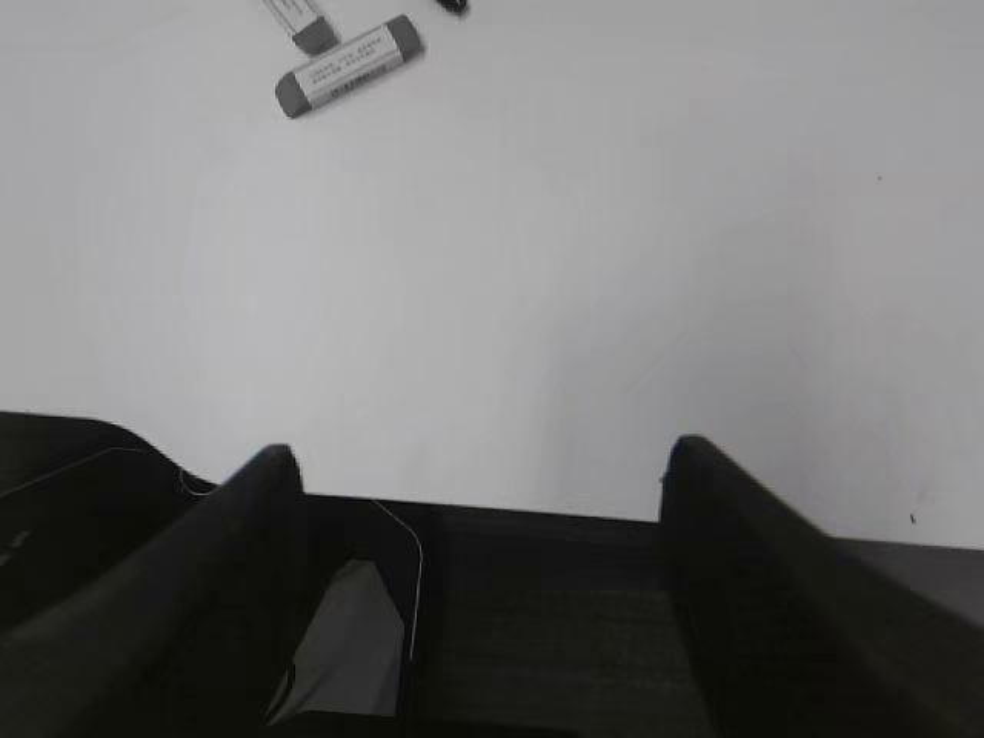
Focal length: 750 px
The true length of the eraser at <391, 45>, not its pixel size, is 6.4 cm.
